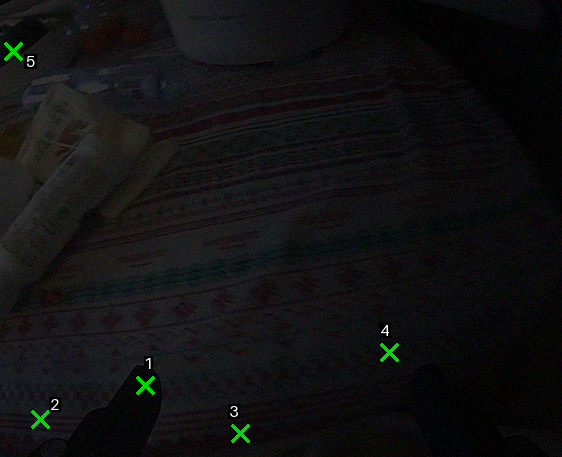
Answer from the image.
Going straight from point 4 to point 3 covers 102 mm.
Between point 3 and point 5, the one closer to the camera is point 3.
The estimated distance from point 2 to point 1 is 188 mm.
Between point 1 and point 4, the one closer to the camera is point 1.
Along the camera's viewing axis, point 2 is 207 mm out.
